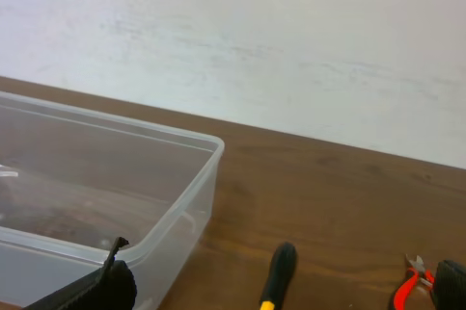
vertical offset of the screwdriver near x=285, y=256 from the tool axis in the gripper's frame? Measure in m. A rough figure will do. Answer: down by 0.14 metres
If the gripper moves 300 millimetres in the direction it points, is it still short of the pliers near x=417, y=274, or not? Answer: no
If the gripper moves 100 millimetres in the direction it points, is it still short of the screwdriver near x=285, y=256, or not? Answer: yes
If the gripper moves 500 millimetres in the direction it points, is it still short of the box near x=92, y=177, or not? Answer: no
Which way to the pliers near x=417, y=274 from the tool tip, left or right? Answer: right
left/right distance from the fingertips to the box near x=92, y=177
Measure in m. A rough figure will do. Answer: left by 0.24 metres
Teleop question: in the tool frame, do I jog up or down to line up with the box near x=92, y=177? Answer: down
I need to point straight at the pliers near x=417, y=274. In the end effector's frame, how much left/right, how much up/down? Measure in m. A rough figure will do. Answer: right by 0.15 metres / down by 0.17 metres
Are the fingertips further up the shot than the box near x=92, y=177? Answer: no
